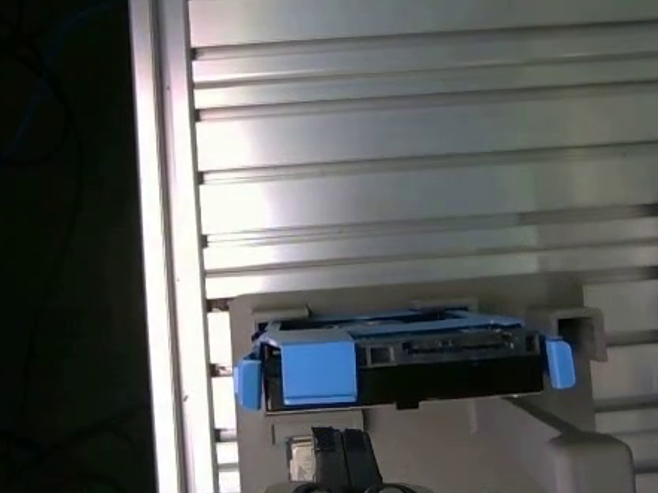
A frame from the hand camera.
- How do the point at (480, 303) and the pale grey holder at (541, 449) compare, which is closer to the camera?
- the pale grey holder at (541, 449)
- How long would a straight line from the disk at (422, 365) to the pale grey holder at (541, 449) be, in millimetres?
- 77 mm
- For the point at (8, 49) and the disk at (422, 365), which is farther from the camera?
- the point at (8, 49)
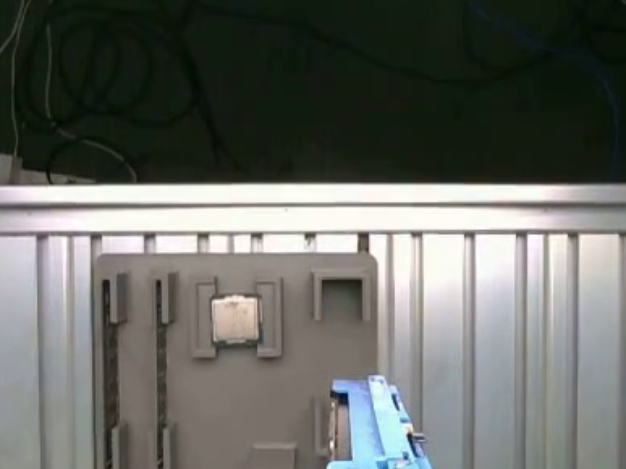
- How do the disk at (376, 458) and the processor chip at (235, 319) compare, which is closer to the camera?
- the disk
- How long would a straight line from the disk at (376, 458) to the processor chip at (235, 319) be, in millimetres?
- 314 mm
- For the grey fixture plate at (159, 443) and the point at (288, 112), which is farther from the camera?
- the point at (288, 112)
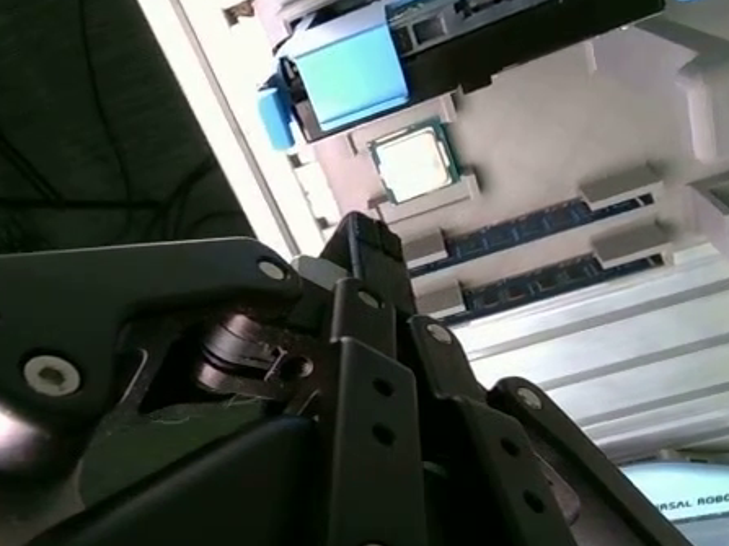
- How do the point at (635, 219) and the pendant at (705, 520) compare, which is closer to the camera?
- the point at (635, 219)
- How long would a straight line from the pendant at (705, 520) to the point at (723, 297) be, in millimetres?
- 159 mm
- For the point at (723, 297) and the point at (403, 393), which is farther from the camera?
- the point at (723, 297)
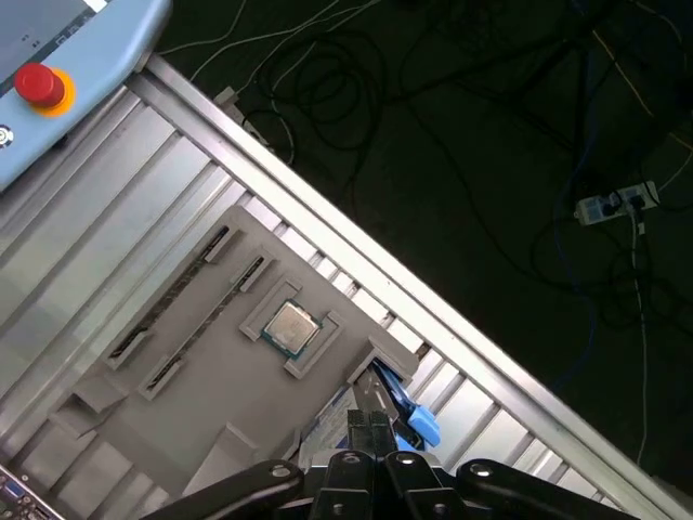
- How do the ribbed desk at (107, 216) and the point at (216, 96) compare, which is closer to the camera?
- the ribbed desk at (107, 216)
- How long would a straight line from the processor chip at (289, 327) to the ribbed desk at (107, 216) be, in millimetres?
- 182 mm
- For the processor chip at (289, 327) and the point at (609, 216), which is farther from the camera?
- the point at (609, 216)
